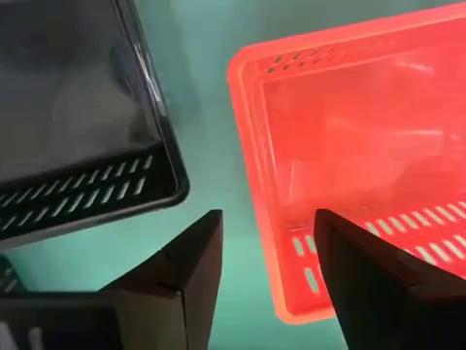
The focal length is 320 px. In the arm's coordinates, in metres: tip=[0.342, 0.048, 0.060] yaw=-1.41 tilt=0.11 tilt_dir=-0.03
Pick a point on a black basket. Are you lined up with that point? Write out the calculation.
Black basket: pixel (45, 126)
Going straight down, the gripper lands at: (267, 179)
Gap right in the picture: about -0.111 m
Gap up in the picture: about 0.027 m
Picture right, in the arm's axes = (cos(yaw), sin(yaw)) = (cos(-1.41), sin(-1.41)) = (0.160, -0.987)
Picture up, in the arm's axes = (-sin(yaw), cos(yaw)) = (0.987, 0.160)
Move = gap right * picture right + gap up * picture up = -0.111 * (0.160, -0.987) + 0.027 * (0.987, 0.160) = (0.009, 0.114) m
Goal = tip + move = (0.342, 0.048) + (0.009, 0.114) = (0.351, 0.162) m
Distance to move = sqrt(0.009^2 + 0.114^2) = 0.114 m
Lined up (within 0.02 m)? 0.114 >= 0.02, so no
